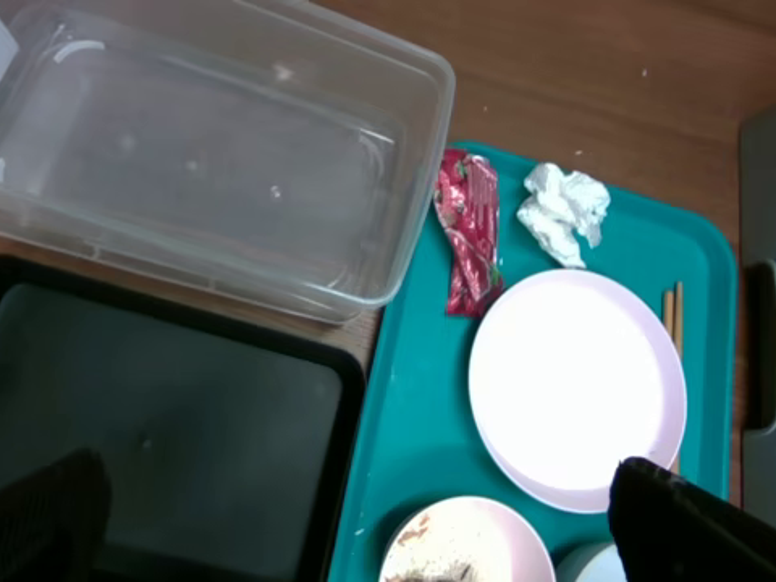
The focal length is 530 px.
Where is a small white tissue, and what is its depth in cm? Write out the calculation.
Pixel: (566, 204)
Endpoints: (549, 253), (574, 171)
Apparent span = sqrt((574 - 549)^2 + (253 - 171)^2) = 86 px
Real span: about 7.5 cm
Depth = focal length * real span / apparent span = 530 * 7.5 / 86 = 46.2 cm
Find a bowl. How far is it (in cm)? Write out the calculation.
Pixel: (466, 534)
Endpoints: (393, 539), (540, 539)
Apparent span = 540 - 393 = 147 px
Real span: about 9.9 cm
Depth = focal length * real span / apparent span = 530 * 9.9 / 147 = 35.7 cm
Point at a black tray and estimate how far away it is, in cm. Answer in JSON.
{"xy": [67, 364], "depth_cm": 36.5}
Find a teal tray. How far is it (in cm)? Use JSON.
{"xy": [422, 461], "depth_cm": 39.3}
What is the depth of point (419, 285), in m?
0.422
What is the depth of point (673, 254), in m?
0.474
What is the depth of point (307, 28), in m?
0.350
